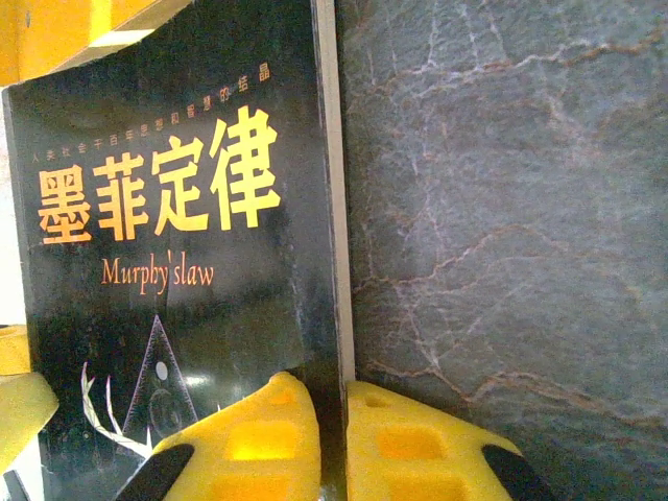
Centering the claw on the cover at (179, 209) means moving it 0.043 m to the left and 0.034 m up.
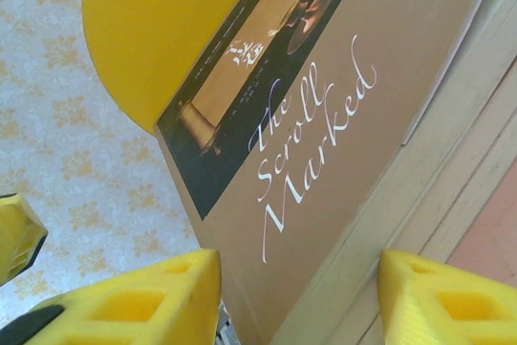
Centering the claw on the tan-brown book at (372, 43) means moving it 0.021 m to the right and 0.046 m up.
